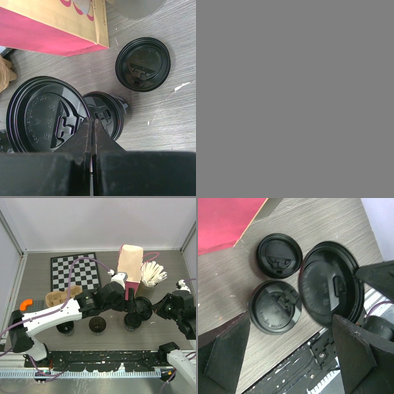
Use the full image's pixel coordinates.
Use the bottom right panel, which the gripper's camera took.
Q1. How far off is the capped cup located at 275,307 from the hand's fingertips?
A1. approximately 0.130 metres

